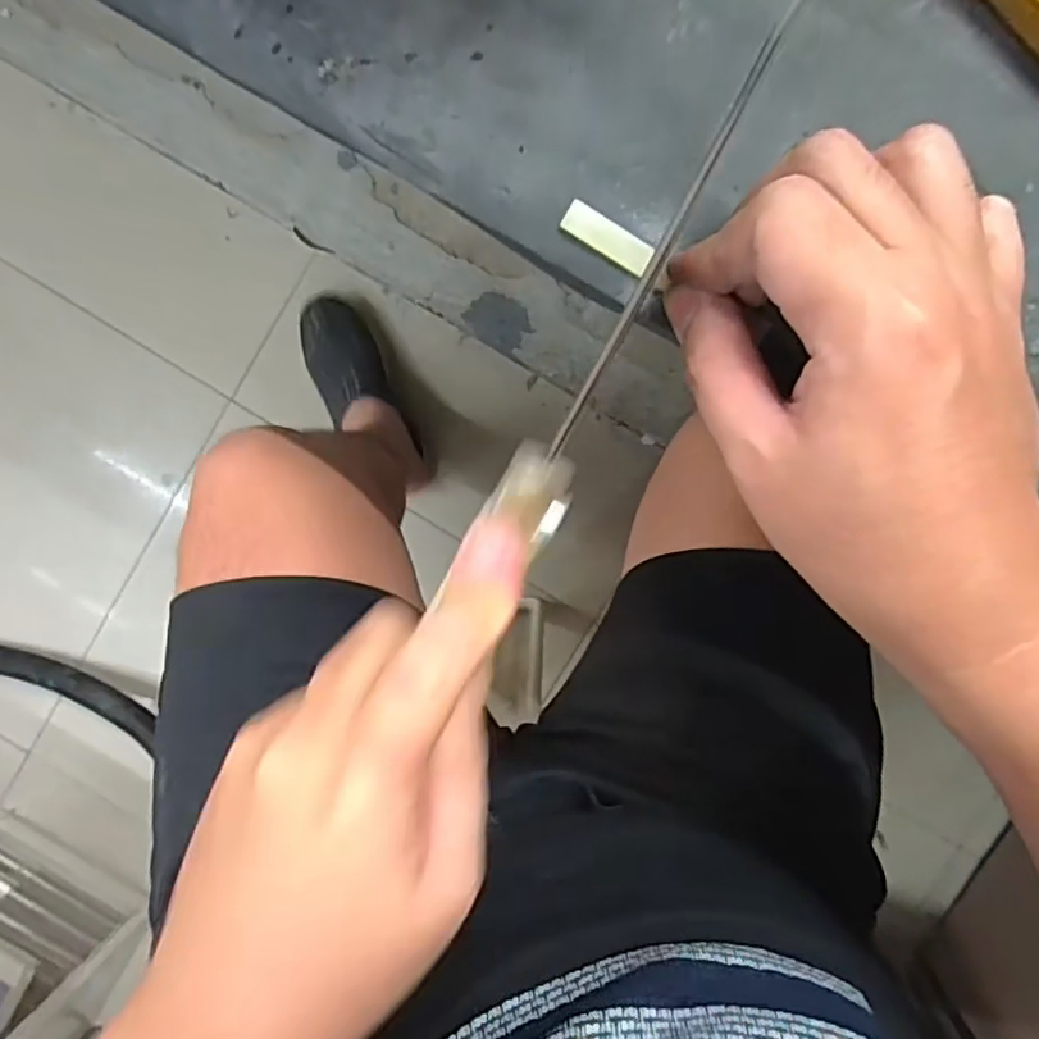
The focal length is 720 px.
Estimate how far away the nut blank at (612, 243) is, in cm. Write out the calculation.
Endpoints: (564, 212), (647, 265)
Real size ≈ 3.4 cm
Apparent size = √((647 − 564)² + (265 − 212)²) = 98 px
Distance from the camera = focal length × real size ÷ apparent size = 720 × 3.4 ÷ 98 = 25.0 cm
